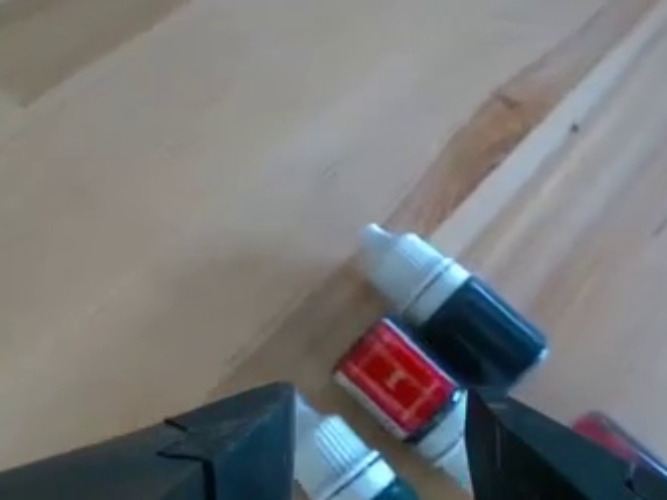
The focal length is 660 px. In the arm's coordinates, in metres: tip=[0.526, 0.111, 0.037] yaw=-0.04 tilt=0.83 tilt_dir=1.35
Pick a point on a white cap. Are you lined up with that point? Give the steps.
White cap: pixel (410, 271)
Where the gripper would land, going straight down: (358, 441)
Offset right in the image ≈ 0.012 m
Offset up in the image ≈ 0.037 m
Image right, in the arm's axes = (cos(yaw), sin(yaw)) = (cos(-0.04), sin(-0.04)) = (0.999, -0.040)
Image up, in the arm's axes = (-sin(yaw), cos(yaw)) = (0.040, 0.999)
Move = offset right × image right + offset up × image up = 0.012 × (0.999, -0.040) + 0.037 × (0.040, 0.999) = (0.013, 0.036) m
Target = tip + move = (0.526, 0.111) + (0.013, 0.036) = (0.539, 0.147) m
Distance to move = √(0.013² + 0.036²) = 0.038 m
Lined up (within 0.02 m)? 0.038 ≥ 0.02, so no
